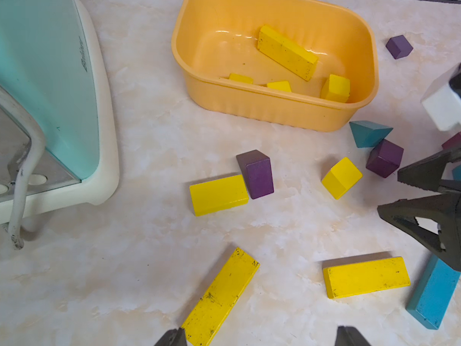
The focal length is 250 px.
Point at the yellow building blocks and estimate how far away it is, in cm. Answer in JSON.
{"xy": [287, 53], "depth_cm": 35.4}
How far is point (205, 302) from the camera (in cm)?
23.9
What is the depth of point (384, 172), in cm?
32.8
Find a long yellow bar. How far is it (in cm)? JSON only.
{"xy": [220, 298], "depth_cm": 24.2}
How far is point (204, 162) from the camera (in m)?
0.30
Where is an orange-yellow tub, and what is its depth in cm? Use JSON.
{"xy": [266, 108], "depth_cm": 30.5}
